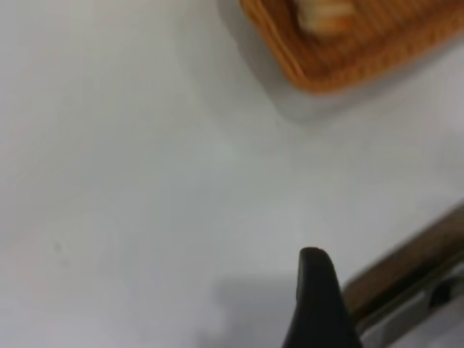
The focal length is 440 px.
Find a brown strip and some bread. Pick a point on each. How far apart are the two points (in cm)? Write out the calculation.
Brown strip: pixel (406, 268), depth ≈ 130.8 cm
Bread: pixel (322, 14), depth ≈ 44.5 cm
Offset across the image ≈ 59.0 cm
Depth offset = 130.8 - 44.5 = 86.3 cm
Straight-line distance = √(offset across the image² + depth offset²) = √(59.0² + 86.3²) = 104.5 cm
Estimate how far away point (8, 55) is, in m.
0.522
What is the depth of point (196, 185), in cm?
47.9
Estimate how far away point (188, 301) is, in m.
0.455
